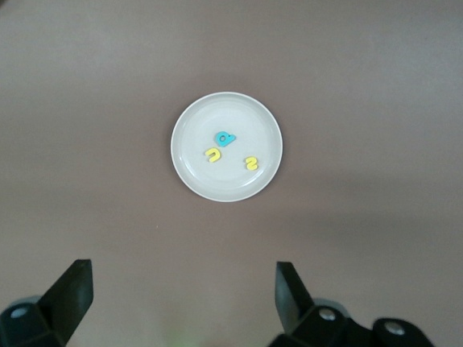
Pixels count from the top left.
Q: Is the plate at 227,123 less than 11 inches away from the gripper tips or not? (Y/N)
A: N.
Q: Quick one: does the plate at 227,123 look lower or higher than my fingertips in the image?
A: Higher.
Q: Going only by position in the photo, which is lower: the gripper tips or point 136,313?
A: Point 136,313.
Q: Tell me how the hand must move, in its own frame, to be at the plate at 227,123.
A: Right by 2.0 inches, up by 2.7 inches and forward by 16.2 inches.
